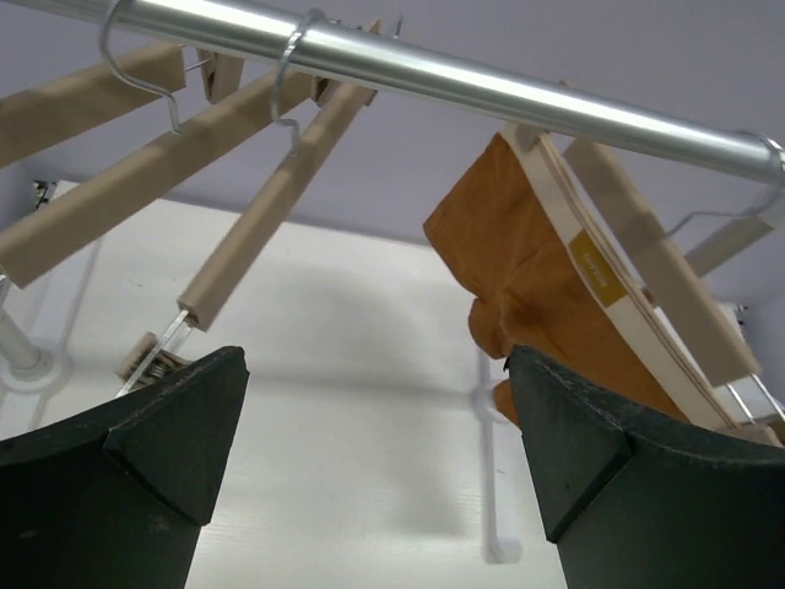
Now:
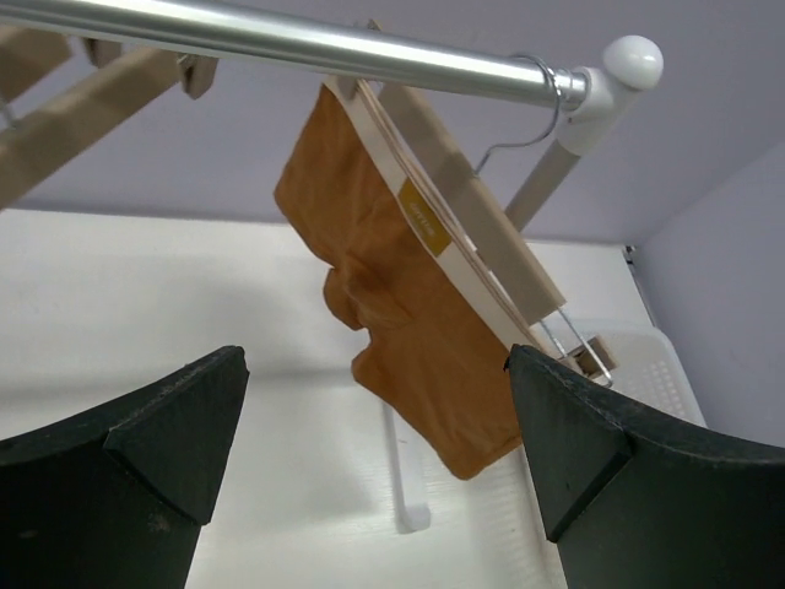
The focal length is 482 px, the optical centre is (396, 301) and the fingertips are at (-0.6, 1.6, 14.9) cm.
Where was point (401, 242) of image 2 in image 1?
[567, 288]
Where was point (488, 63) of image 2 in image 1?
[704, 134]
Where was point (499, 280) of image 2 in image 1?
[681, 339]
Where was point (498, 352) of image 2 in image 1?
[662, 406]
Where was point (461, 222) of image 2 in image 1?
[645, 279]
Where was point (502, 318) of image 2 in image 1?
[675, 374]
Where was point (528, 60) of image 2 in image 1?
[752, 138]
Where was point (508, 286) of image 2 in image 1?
[691, 346]
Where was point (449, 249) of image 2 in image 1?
[622, 301]
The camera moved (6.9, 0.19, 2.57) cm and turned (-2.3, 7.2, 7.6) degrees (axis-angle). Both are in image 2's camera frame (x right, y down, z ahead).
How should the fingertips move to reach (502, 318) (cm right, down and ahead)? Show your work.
In image 1: (675, 374)
Lens distortion: small
With the camera's turn undone = (675, 374) rotated by (2.3, -7.2, -7.6) degrees = (604, 319)
Disparity in x = 604 - 502 = 102 px
Pixels from centre = 604 - 396 = 208 px
Depth = (focal length · move right - pixels from centre · move ahead) / disparity = (482 · 6.9 - 208 · 2.57) / 102 = (3325.8 - 534.56) / 102 = 2791.24 / 102 = 27.4 cm
Right of the camera = (x - centre x) · depth / focal length = (502 - 396) · 27.4 / 482 = 6.0 cm
Down from the camera = (y - centre y) · depth / focal length = (318 - 301) · 27.4 / 482 = 1.0 cm
Offset = (right, down, depth) - fingertips = (6.0, 1.0, 27.4) - (-0.6, 1.6, 14.9) = (6.6, -0.6, 12.5) cm
Between the fingers? no
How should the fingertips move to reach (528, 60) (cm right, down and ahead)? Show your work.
In image 1: (752, 138)
Lens distortion: small
With the camera's turn undone = (752, 138) rotated by (2.3, -7.2, -7.6) degrees = (647, 90)
Disparity in x = 647 - 528 = 119 px
Pixels from centre = 647 - 396 = 251 px
Depth = (focal length · move right - pixels from centre · move ahead) / disparity = (482 · 6.9 - 251 · 2.57) / 119 = (3325.8 - 645.07) / 119 = 2680.73 / 119 = 22.5 cm
Right of the camera ≈ 6.2 cm
Down from the camera ≈ -11.4 cm
Offset = (right, down, depth) - fingertips = (6.2, -11.4, 22.5) - (-0.6, 1.6, 14.9) = (6.8, -13.0, 7.6) cm
Between the fingers? no
